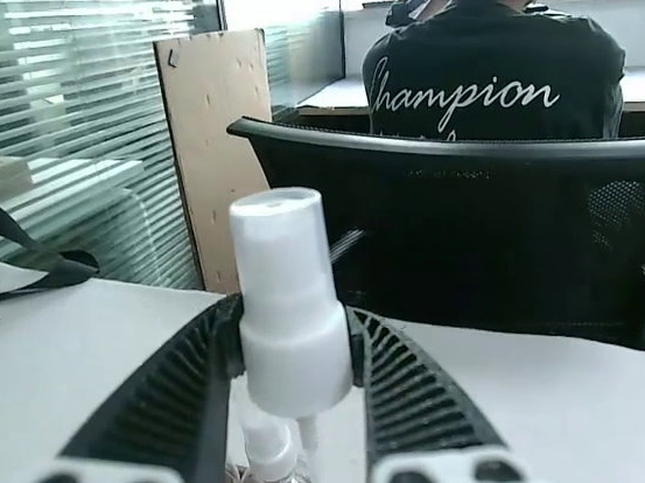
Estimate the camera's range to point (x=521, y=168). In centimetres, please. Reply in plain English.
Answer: Along the camera's viewing axis, point (x=521, y=168) is 47.0 centimeters out.
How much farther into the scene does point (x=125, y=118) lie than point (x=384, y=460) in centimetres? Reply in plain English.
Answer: Compared with point (x=384, y=460), point (x=125, y=118) is farther from the lens by 99.1 centimeters.
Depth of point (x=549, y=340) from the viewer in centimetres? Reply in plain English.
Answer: From the viewpoint of this photo, point (x=549, y=340) is 53.2 centimeters away.
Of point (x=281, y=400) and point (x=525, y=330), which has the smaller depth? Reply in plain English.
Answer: Point (x=281, y=400) and point (x=525, y=330) differ in depth, and the closer of them is point (x=281, y=400).
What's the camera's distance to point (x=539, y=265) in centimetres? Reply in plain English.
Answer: From where the picture was taken, point (x=539, y=265) is about 55.7 centimeters away.
